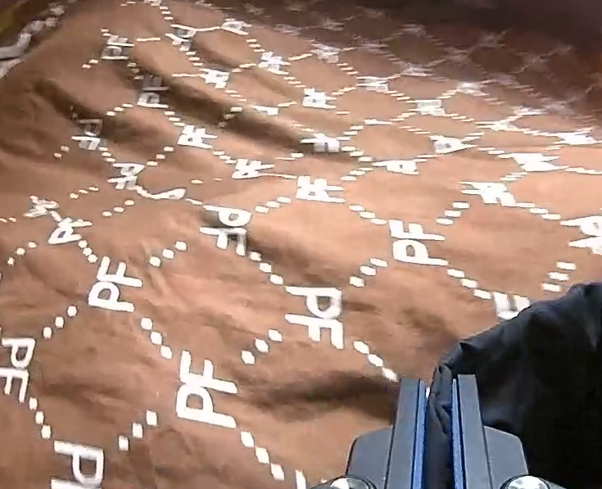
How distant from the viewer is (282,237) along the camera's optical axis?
0.800 feet

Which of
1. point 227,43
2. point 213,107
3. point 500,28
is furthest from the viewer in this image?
point 500,28

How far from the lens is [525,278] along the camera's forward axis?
0.231 metres

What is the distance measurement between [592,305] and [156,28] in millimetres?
444

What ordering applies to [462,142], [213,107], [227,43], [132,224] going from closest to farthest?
1. [132,224]
2. [462,142]
3. [213,107]
4. [227,43]

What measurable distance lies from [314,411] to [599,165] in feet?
0.793

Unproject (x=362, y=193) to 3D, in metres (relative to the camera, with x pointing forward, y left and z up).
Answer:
(0.270, -0.033, 0.027)

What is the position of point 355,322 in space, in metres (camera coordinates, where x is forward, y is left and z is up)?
(0.215, -0.023, -0.034)

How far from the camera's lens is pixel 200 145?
335mm

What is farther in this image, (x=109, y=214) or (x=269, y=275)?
(x=109, y=214)

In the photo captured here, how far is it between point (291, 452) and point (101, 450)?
0.074 meters

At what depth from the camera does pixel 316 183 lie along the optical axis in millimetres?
277

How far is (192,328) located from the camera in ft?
0.669

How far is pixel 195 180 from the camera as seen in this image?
0.937 ft

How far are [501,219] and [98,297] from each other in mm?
208

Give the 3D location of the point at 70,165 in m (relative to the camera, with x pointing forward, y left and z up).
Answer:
(0.326, 0.165, 0.055)

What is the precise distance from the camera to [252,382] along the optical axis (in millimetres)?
191

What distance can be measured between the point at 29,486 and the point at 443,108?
0.407 m

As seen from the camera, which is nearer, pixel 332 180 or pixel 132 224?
pixel 132 224

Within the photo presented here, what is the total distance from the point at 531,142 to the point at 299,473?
0.280m

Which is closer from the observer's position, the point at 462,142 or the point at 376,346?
the point at 376,346

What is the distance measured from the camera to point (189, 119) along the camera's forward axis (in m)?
0.383

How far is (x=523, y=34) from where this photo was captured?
0.594 m
